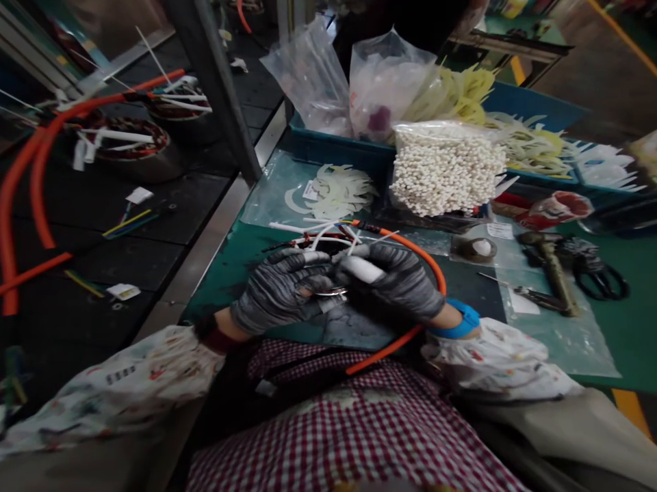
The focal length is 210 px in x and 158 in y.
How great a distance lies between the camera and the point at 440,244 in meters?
0.415

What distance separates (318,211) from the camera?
0.408m

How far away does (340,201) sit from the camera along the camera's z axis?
412 millimetres

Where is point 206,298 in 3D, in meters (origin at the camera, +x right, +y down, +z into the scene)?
(-0.187, 0.107, 0.327)

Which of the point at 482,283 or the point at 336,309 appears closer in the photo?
the point at 336,309

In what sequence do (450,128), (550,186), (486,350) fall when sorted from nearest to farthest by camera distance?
(486,350), (450,128), (550,186)

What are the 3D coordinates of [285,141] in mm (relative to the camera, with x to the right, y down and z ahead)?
(-96, -313, 483)

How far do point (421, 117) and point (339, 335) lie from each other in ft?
1.516

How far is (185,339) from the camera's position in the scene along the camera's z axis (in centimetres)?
24.1

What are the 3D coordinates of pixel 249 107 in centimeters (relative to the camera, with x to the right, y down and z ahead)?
(-19.6, -46.0, 53.9)

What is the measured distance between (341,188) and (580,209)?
483mm

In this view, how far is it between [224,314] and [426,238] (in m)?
0.375

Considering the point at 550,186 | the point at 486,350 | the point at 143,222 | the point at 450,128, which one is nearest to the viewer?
the point at 486,350

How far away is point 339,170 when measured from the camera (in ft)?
1.473

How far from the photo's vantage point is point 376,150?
0.409 meters

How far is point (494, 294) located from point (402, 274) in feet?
0.935

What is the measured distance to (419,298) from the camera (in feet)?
0.737

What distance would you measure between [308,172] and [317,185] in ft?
0.162

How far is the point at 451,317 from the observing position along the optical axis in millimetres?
234

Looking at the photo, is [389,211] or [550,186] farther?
[550,186]

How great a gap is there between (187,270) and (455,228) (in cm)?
49.1

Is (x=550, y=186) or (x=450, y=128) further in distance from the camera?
(x=550, y=186)

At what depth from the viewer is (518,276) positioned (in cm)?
41.6
